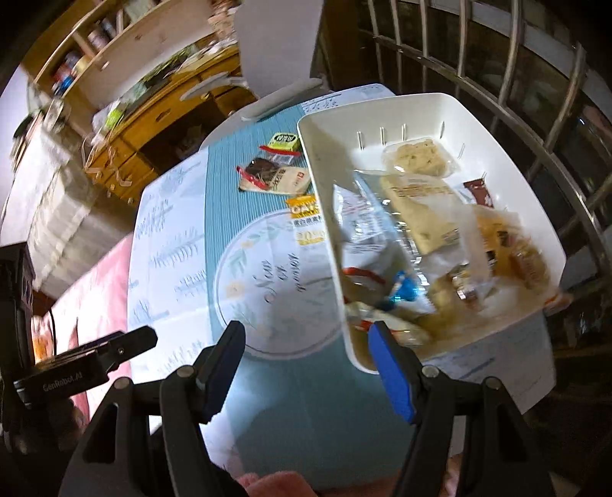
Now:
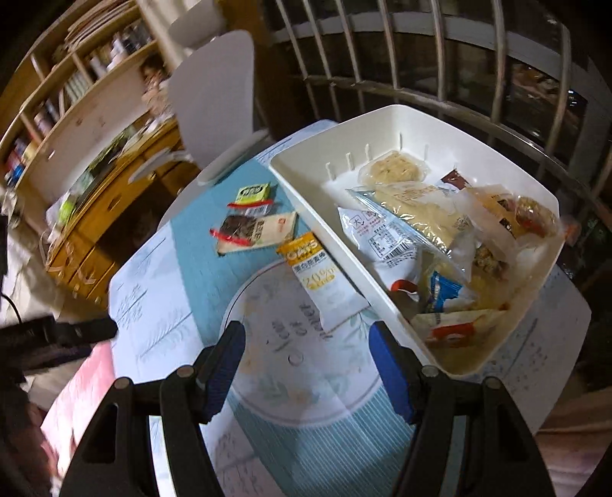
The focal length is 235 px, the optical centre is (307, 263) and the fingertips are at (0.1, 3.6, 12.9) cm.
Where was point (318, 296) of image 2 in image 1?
[304, 252]
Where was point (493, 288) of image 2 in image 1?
[456, 309]
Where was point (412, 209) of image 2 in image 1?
[404, 206]
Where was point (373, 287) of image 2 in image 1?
[331, 264]
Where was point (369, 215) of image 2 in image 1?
[359, 199]
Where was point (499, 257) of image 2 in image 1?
[474, 285]
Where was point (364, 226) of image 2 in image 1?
[351, 208]
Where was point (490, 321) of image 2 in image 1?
[415, 338]
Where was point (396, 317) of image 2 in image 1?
[338, 295]
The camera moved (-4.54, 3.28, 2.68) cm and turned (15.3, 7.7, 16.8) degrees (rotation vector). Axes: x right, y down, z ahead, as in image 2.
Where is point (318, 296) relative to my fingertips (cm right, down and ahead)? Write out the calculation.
Same point in image 1: (304, 252)
Lens distortion: small
With the camera's turn undone = (304, 252) rotated by (-15.3, -7.7, -16.8) degrees = (278, 321)
Disparity in x = 278 - 318 = -40 px
Pixels from centre = 278 - 307 = -29 px
Depth = (focal length · move right - pixels from centre · move ahead) / disparity = (235 · (-4.54) - (-29) · 2.68) / (-40) = (-1066.9 - (-77.72)) / (-40) = -989.18 / (-40) = 24.7 cm
Right of the camera = (x - centre x) · depth / focal length = (318 - 307) · 24.7 / 235 = 1.2 cm
Down from the camera = (y - centre y) · depth / focal length = (296 - 263) · 24.7 / 235 = 3.5 cm
Offset = (right, down, depth) - fingertips = (1.2, 3.5, 24.7) - (0.1, 3.6, 12.9) = (1.1, -0.1, 11.8) cm
Would closing now pinch that exact spot? no
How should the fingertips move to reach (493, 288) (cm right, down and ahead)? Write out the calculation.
Same point in image 1: (456, 309)
Lens distortion: too large to triangulate
Estimated depth ≈ 18.0 cm
Right of the camera ≈ 18.6 cm
Down from the camera ≈ 2.4 cm
Offset = (right, down, depth) - fingertips = (18.6, 2.4, 18.0) - (0.1, 3.6, 12.9) = (18.5, -1.2, 5.1) cm
Would closing now pinch that exact spot? no
